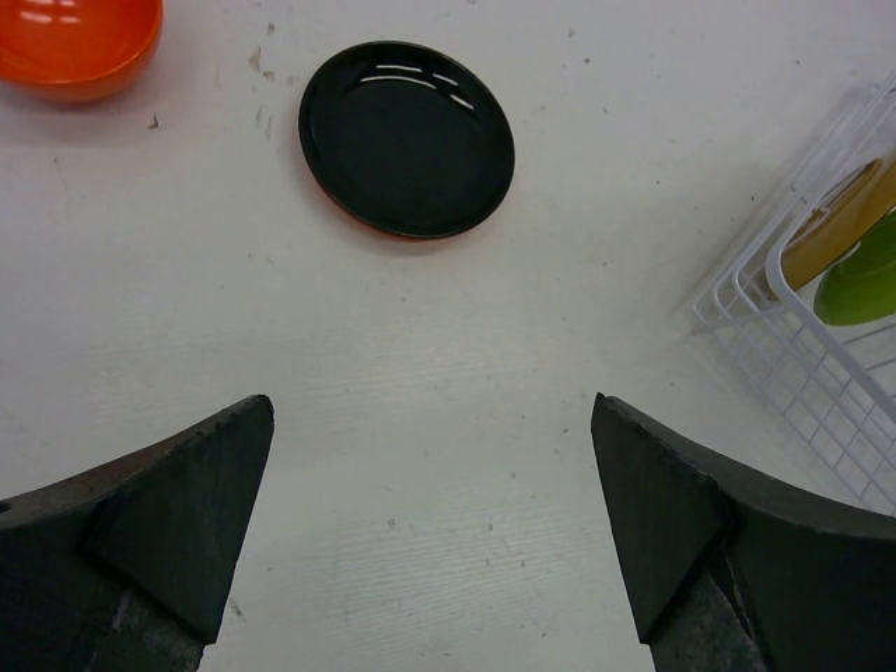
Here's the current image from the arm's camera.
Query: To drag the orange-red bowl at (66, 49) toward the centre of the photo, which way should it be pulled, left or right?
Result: Right.
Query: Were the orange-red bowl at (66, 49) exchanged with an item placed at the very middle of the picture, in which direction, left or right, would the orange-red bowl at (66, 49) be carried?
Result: Right.
